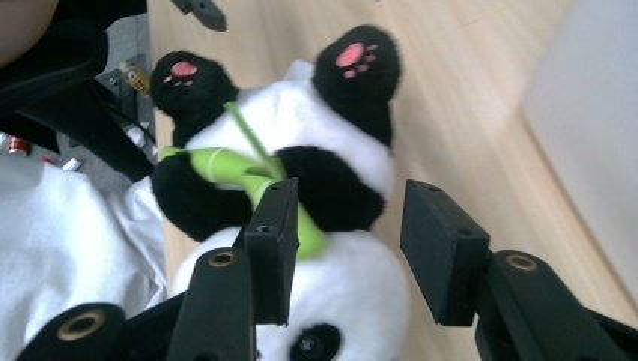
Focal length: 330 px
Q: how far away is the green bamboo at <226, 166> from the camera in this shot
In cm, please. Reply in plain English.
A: The green bamboo at <226, 166> has a depth from the camera of 17.9 centimetres.
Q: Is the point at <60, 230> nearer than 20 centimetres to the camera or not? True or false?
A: false
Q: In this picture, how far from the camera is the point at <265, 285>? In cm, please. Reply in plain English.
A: The depth of the point at <265, 285> is 7.3 centimetres.
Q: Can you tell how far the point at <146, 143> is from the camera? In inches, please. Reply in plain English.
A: The camera is separated from the point at <146, 143> by 47.5 inches.
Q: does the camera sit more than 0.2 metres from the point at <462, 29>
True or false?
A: true
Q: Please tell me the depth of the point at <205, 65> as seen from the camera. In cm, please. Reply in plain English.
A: The point at <205, 65> appears at a camera distance of 19.6 centimetres.
